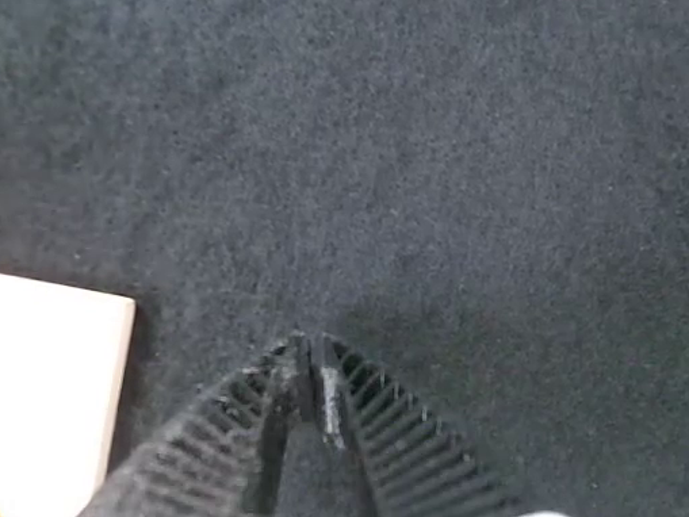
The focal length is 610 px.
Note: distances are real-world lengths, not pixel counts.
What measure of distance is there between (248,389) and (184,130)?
0.06m

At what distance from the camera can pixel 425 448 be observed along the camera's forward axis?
0.10 m

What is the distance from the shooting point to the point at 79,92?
13.4cm

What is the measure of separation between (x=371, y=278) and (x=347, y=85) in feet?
0.14

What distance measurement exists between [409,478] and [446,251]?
6.2 centimetres

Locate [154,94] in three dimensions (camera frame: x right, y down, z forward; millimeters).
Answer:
(-41, -35, 135)

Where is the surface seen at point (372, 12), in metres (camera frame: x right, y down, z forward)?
(0.006, -0.054, 0.137)

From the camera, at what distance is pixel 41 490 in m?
0.13

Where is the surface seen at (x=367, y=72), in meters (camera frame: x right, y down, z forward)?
(0.005, -0.041, 0.137)

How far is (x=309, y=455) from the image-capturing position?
0.449ft

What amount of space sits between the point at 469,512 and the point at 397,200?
73 mm

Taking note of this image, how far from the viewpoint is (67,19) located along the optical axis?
0.13 meters

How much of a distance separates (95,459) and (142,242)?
0.155 feet

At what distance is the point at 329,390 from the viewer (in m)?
0.12

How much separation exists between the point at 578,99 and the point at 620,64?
0.042 feet

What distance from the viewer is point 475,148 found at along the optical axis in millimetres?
139

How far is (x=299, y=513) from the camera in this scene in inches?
5.43

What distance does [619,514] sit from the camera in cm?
14.3
